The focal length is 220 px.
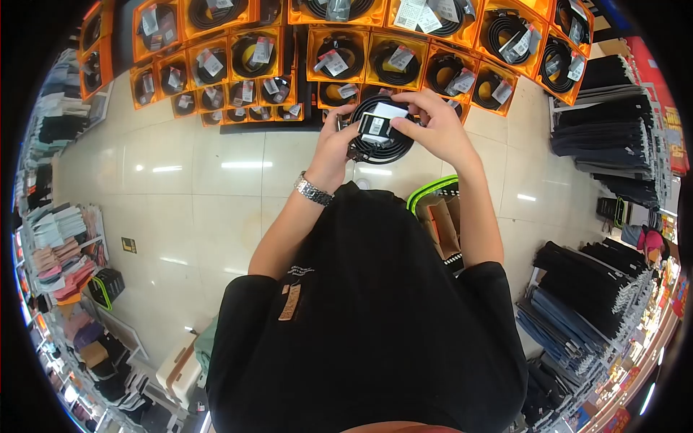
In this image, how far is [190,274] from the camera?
1.509m

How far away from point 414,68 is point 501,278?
1.759 feet

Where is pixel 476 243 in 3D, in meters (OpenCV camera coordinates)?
(0.202, 0.029, 0.331)

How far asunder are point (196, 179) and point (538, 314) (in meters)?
3.177

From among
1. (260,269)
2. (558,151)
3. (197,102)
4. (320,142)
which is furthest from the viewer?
(558,151)

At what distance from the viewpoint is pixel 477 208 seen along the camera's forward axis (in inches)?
11.92

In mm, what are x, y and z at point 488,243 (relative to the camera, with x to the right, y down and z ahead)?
(225, 29, 325)

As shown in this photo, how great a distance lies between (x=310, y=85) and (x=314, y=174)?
87.4 cm

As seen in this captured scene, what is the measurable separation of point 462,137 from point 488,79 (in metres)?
0.454

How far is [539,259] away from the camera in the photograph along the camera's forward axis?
5.491 feet

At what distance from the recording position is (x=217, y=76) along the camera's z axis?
44.0 cm

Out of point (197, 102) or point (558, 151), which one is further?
point (558, 151)

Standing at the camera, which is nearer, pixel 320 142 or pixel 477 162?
pixel 477 162

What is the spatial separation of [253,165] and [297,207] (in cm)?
120.2

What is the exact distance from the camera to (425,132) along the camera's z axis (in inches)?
10.61

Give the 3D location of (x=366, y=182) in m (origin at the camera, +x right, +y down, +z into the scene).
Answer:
(0.075, -0.286, 1.447)

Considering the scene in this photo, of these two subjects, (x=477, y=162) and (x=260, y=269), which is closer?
(x=477, y=162)

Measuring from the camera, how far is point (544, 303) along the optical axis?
1.443 meters

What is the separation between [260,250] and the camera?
352mm

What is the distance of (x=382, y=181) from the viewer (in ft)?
4.885

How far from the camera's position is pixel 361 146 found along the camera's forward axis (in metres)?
0.327

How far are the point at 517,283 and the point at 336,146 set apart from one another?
8.067ft

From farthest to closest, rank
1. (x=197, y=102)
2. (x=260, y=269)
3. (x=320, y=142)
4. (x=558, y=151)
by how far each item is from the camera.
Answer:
(x=558, y=151) > (x=197, y=102) > (x=260, y=269) > (x=320, y=142)
